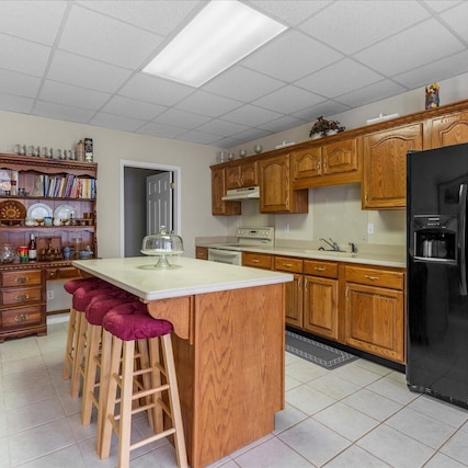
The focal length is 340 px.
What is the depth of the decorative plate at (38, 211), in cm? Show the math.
Endpoints: (27, 211), (52, 209)
Real size ≈ 29.8 cm
Size in the image = √((52 − 27)² + (211 − 209)²) = 25 px
Depth = focal length × real size / size in the image = 340 × 29.8 / 25 = 405.3 cm
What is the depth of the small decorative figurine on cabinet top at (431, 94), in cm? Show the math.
Endpoints: (432, 83), (432, 108)
Real size ≈ 21.0 cm
Size in the image = 108 − 83 = 25 px
Depth = focal length × real size / size in the image = 340 × 21.0 / 25 = 285.6 cm
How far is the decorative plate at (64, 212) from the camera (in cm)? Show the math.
Endpoints: (53, 212), (74, 212)
Real size ≈ 26.1 cm
Size in the image = 74 − 53 = 21 px
Depth = focal length × real size / size in the image = 340 × 26.1 / 21 = 422.6 cm
